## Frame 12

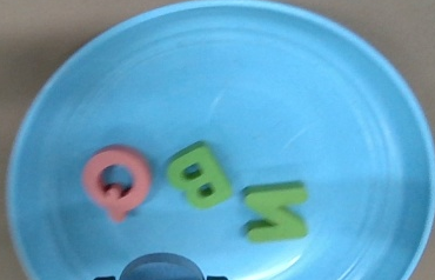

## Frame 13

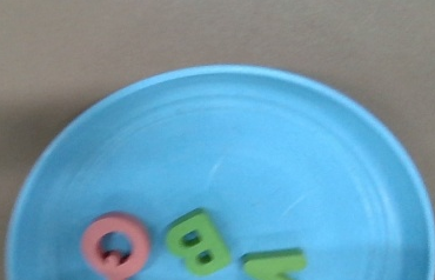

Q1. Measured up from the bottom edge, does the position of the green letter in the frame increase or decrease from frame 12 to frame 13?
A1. decrease

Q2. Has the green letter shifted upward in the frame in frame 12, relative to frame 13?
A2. yes

